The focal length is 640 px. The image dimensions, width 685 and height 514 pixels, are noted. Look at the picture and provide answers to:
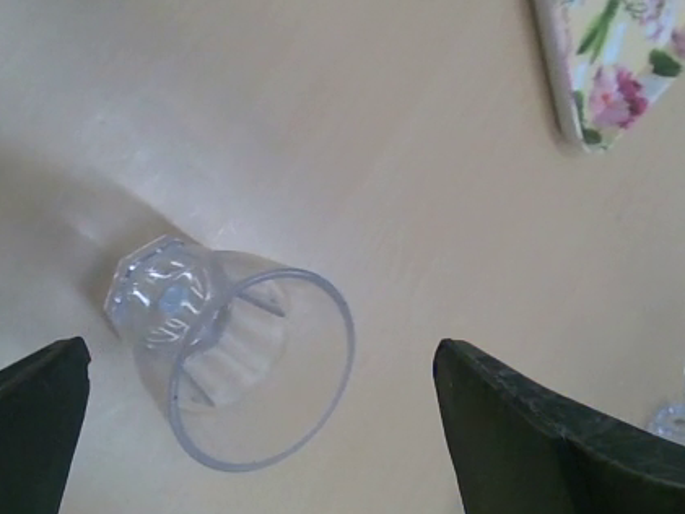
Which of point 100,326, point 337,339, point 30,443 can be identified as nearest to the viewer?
point 30,443

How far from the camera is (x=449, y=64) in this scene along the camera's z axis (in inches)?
11.64

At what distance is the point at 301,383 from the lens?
290 millimetres

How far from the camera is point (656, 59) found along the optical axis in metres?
0.401

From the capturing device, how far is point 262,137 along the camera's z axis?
0.242m

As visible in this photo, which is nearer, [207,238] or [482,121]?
[207,238]

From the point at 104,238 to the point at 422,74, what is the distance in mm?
156

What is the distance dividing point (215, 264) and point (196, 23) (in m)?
0.086

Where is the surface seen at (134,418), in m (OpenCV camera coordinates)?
(-0.080, 0.062, 0.237)

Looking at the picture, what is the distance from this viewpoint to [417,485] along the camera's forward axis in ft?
1.229

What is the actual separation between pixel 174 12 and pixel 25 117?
0.196 ft

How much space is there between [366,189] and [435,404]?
0.144 m

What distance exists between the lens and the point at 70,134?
195 millimetres

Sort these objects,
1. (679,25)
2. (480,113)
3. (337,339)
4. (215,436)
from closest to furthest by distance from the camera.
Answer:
(215,436)
(337,339)
(480,113)
(679,25)

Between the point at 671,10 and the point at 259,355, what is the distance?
0.323 metres

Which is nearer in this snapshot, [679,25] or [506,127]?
[506,127]

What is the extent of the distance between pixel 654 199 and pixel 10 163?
0.421 m

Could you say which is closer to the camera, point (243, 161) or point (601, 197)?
point (243, 161)

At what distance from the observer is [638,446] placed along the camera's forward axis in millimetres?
85

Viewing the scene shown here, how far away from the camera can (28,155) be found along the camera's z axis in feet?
0.618

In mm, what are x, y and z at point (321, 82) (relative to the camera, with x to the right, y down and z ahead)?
(-9, -68, 252)

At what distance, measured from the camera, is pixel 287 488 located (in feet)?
0.995

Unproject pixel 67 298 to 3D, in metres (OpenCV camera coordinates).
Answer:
(-0.093, 0.014, 0.208)
